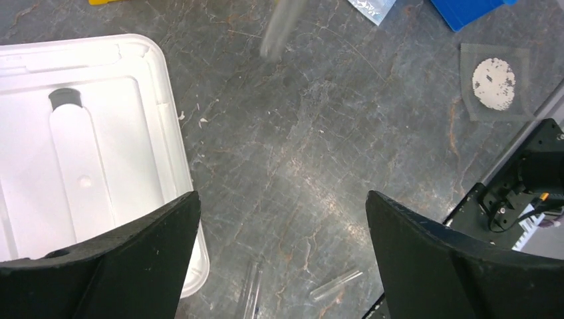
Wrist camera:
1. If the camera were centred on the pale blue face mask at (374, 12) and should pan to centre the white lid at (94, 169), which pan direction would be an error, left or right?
Right
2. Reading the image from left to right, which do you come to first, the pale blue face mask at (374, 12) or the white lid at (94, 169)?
The white lid
